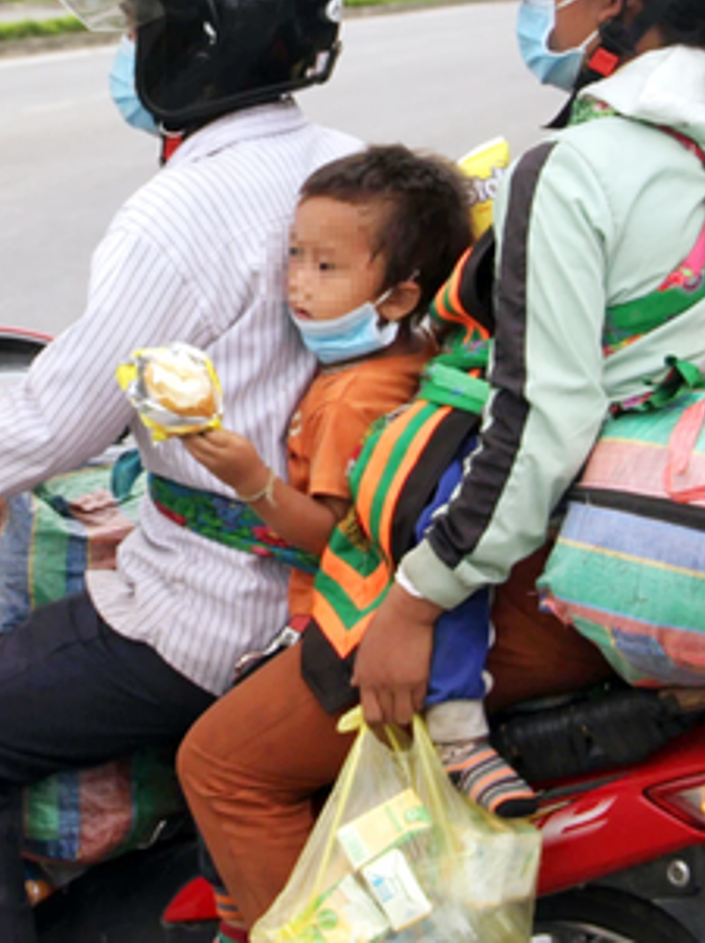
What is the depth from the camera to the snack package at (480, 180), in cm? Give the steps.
Opposite edges: (471, 149), (490, 228)
True size parallel to the image plane ≈ 11.3 cm
Size in pixels = sqrt((490 - 471)^2 + (228 - 149)^2) = 81 px
Focal length ≈ 1810 px
Distance = focal length * true size / size in pixels = 1810 * 11.3 / 81 = 252.5 cm
